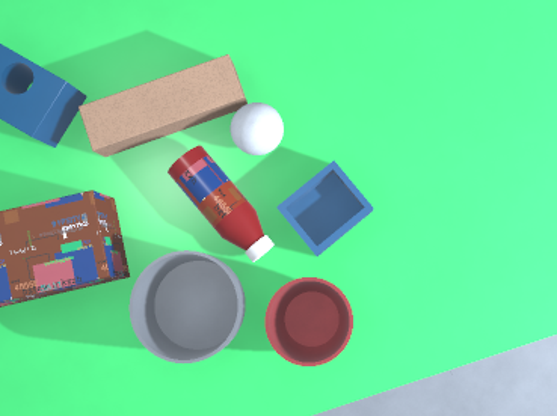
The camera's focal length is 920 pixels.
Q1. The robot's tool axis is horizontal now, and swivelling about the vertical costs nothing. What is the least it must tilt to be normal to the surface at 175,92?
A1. ~90°

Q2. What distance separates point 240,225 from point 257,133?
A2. ~3.9 inches

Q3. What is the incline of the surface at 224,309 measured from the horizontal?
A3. ~0°

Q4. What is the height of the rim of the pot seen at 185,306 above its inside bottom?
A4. ~3.2 inches

